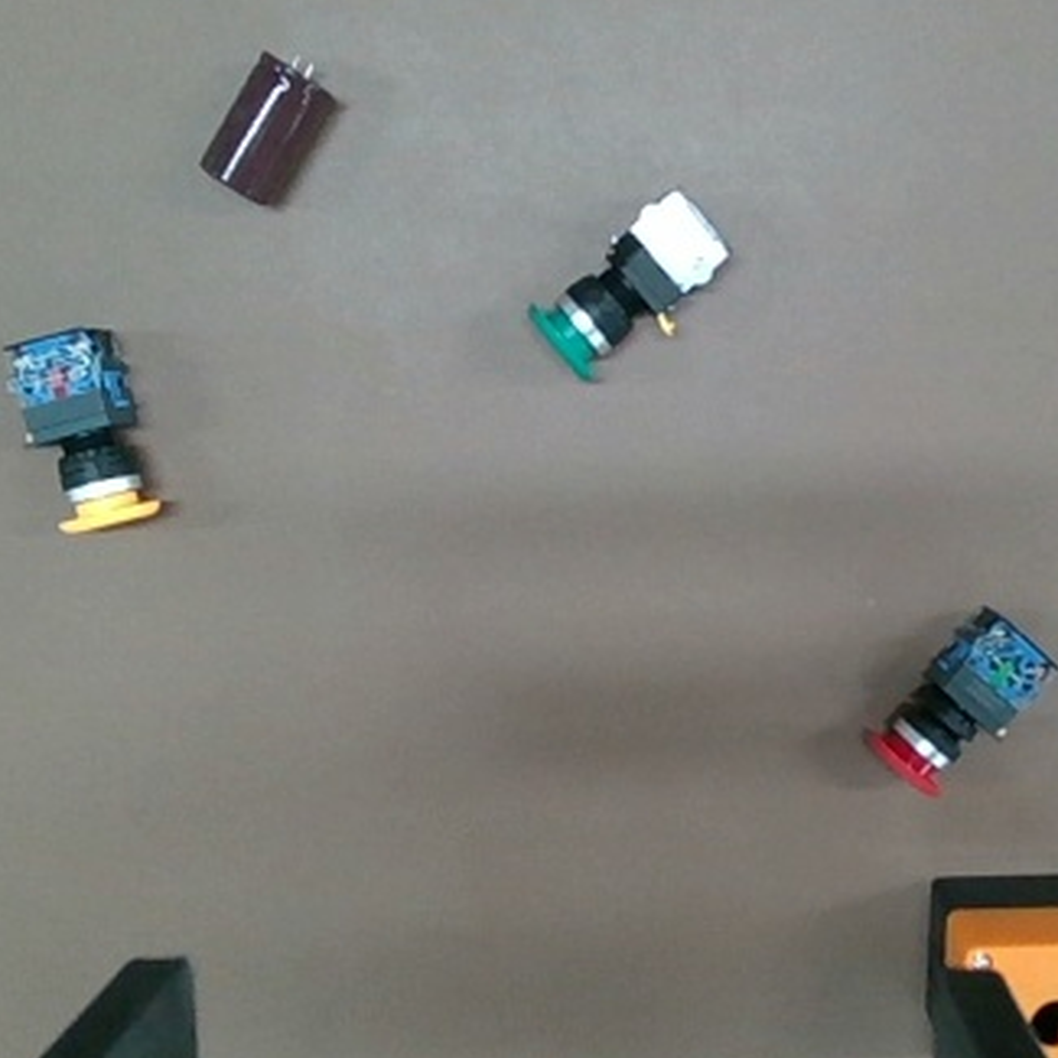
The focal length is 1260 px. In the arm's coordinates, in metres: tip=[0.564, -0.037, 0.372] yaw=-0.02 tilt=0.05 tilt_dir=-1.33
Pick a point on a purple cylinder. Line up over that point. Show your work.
Purple cylinder: pixel (271, 125)
Going straight down, the gripper lands at: (614, 536)
Error right in the image ~ -0.126 m
Error up in the image ~ 0.165 m
Image right, in the arm's axes = (cos(yaw), sin(yaw)) = (cos(-0.02), sin(-0.02)) = (1.000, -0.020)
Image up, in the arm's axes = (-sin(yaw), cos(yaw)) = (0.020, 1.000)
Move = error right * image right + error up * image up = -0.126 * (1.000, -0.020) + 0.165 * (0.020, 1.000) = (-0.123, 0.168) m
Target = tip + move = (0.564, -0.037) + (-0.123, 0.168) = (0.441, 0.131) m
Distance to move = sqrt((-0.123)**2 + 0.168**2) = 0.208 m
Lined up already (within 0.02 m)? 0.208 >= 0.02, so no
